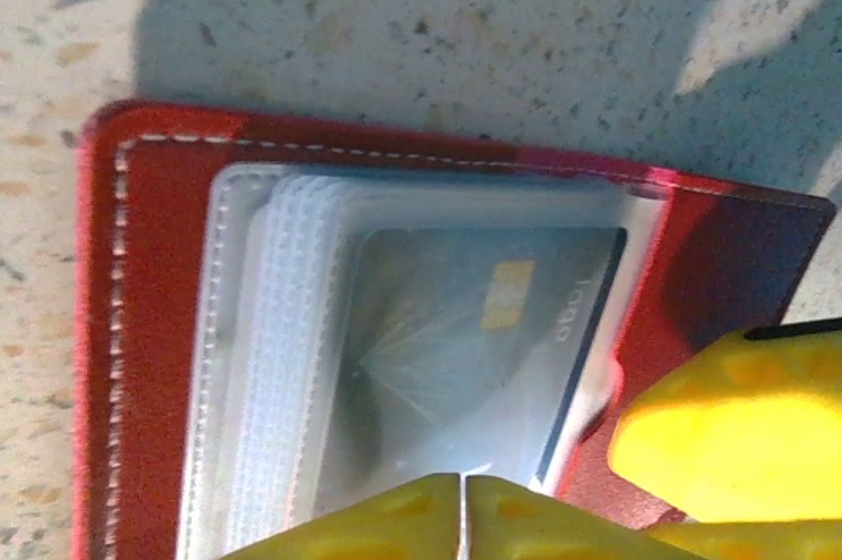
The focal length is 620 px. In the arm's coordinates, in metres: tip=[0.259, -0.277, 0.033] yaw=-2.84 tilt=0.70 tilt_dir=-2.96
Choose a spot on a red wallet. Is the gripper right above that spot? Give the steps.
Red wallet: at (140, 378)
Where the gripper would land: (431, 475)
Error right in the image ≈ -0.034 m
Error up in the image ≈ 0.032 m
Image right, in the arm's axes = (cos(yaw), sin(yaw)) = (cos(-2.84), sin(-2.84)) = (-0.955, -0.297)
Image up, in the arm's axes = (-sin(yaw), cos(yaw)) = (0.297, -0.955)
Move = error right * image right + error up * image up = -0.034 * (-0.955, -0.297) + 0.032 * (0.297, -0.955) = (0.042, -0.020) m
Target = tip + move = (0.259, -0.277) + (0.042, -0.020) = (0.301, -0.297) m
Length of the move = sqrt(0.042^2 + (-0.020)^2) = 0.047 m
Lined up (within 0.02 m)? 0.047 >= 0.02, so no
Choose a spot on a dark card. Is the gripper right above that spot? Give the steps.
Dark card: at (470, 353)
Where the gripper would land: (431, 475)
Error right in the image ≈ 0.008 m
Error up in the image ≈ 0.020 m
Image right, in the arm's axes = (cos(yaw), sin(yaw)) = (cos(-2.84), sin(-2.84)) = (-0.955, -0.297)
Image up, in the arm's axes = (-sin(yaw), cos(yaw)) = (0.297, -0.955)
Move = error right * image right + error up * image up = 0.008 * (-0.955, -0.297) + 0.020 * (0.297, -0.955) = (-0.002, -0.021) m
Target = tip + move = (0.259, -0.277) + (-0.002, -0.021) = (0.257, -0.298) m
Length of the move = sqrt((-0.002)^2 + (-0.021)^2) = 0.021 m
Lined up (within 0.02 m)? 0.021 >= 0.02, so no
